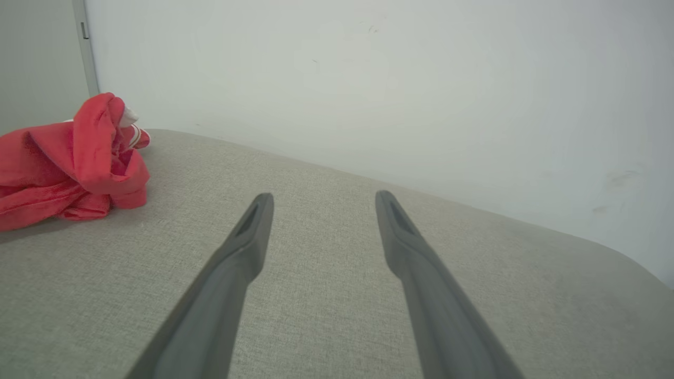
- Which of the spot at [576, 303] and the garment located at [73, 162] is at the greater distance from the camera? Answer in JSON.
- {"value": "spot at [576, 303]"}
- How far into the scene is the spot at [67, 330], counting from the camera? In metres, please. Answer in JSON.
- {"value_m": 0.174}
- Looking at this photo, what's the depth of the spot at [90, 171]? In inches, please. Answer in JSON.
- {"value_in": 8.2}
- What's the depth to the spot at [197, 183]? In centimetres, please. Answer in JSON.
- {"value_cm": 34.4}
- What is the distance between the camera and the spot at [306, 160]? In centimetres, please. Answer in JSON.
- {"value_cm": 68.6}
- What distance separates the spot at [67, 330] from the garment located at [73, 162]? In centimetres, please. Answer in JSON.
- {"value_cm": 13.5}
